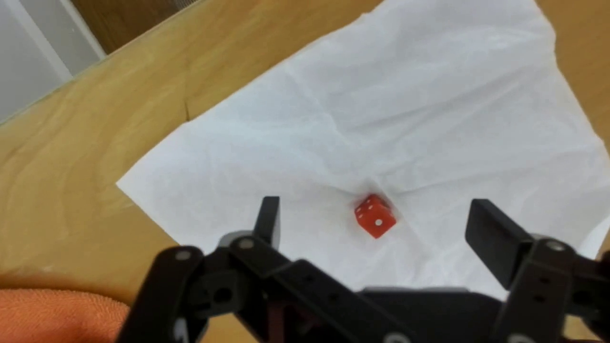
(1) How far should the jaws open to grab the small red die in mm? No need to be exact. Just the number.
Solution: 18
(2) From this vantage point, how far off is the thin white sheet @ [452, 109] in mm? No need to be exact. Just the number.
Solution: 175
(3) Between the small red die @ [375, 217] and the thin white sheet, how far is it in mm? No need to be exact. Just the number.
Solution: 67
